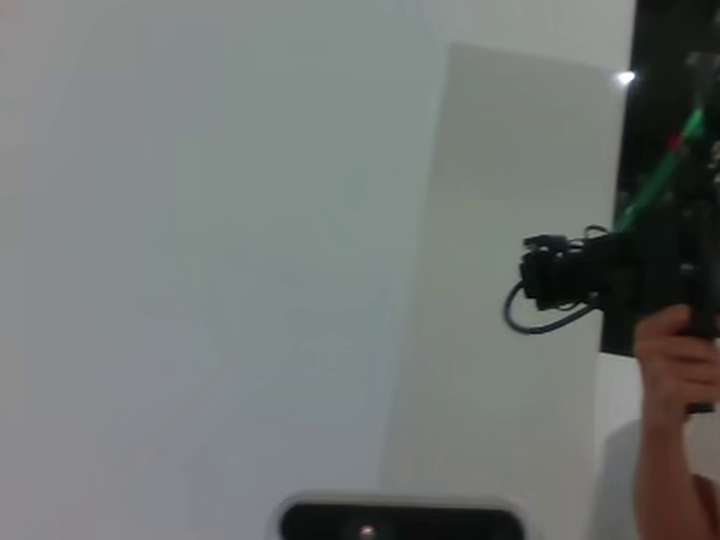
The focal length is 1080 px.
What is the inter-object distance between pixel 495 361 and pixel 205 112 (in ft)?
3.220

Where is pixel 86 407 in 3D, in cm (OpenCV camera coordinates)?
(-19.9, 10.0, 79.2)

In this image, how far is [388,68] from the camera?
91.5cm

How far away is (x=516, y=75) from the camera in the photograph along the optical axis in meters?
1.895

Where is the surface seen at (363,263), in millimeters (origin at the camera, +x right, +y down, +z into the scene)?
(3, -5, 857)

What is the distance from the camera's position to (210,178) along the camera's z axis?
0.862m

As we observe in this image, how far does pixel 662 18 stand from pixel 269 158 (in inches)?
147.19

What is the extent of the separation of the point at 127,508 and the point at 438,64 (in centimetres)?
44.2

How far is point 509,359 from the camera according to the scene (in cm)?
175.8

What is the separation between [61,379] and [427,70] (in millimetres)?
393

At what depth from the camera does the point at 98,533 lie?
76.6cm

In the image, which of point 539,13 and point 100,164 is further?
point 539,13

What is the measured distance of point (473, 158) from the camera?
1.849 meters

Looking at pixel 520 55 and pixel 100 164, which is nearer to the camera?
pixel 100 164

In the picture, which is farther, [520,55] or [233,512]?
[520,55]

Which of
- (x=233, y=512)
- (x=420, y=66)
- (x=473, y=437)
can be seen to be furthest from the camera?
(x=473, y=437)

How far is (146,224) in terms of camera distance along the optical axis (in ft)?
2.765

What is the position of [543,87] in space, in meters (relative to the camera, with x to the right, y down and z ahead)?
(0.320, -0.320, 1.890)

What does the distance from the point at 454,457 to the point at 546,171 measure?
51.2 cm

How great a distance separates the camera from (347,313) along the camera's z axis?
2.765ft

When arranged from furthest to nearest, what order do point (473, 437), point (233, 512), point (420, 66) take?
point (473, 437)
point (420, 66)
point (233, 512)

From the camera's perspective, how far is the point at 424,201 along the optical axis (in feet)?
2.892

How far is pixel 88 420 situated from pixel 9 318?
0.320ft
